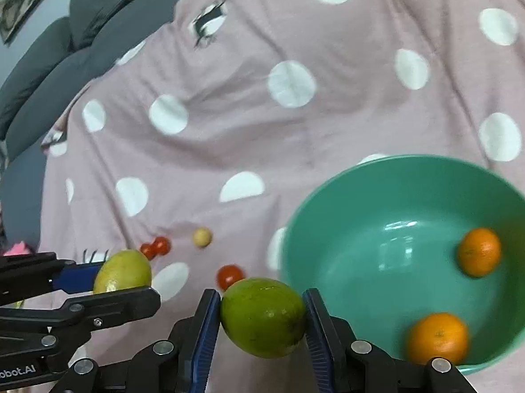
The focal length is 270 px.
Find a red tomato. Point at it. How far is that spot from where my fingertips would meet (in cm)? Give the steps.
Where the fingertips would meet: pixel (263, 300), depth ~ 12.9 cm
Red tomato: pixel (229, 274), depth ~ 28.4 cm
Ahead = object depth - fingertip depth = 28.4 - 12.9 = 15.5 cm
Right of the fingertips ~ -3.4 cm
Down from the fingertips ~ 1.6 cm
Total distance = sqrt(ahead**2 + right**2 + down**2) = sqrt(15.5**2 + (-3.4)**2 + 1.6**2) = 15.9 cm
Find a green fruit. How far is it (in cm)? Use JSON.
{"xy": [261, 312], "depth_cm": 10.0}
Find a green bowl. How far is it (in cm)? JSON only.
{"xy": [375, 238], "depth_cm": 26.4}
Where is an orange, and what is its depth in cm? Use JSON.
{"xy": [437, 335], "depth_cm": 14.0}
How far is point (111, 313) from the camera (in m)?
0.115
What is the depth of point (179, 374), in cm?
6.9
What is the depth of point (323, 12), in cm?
29.8
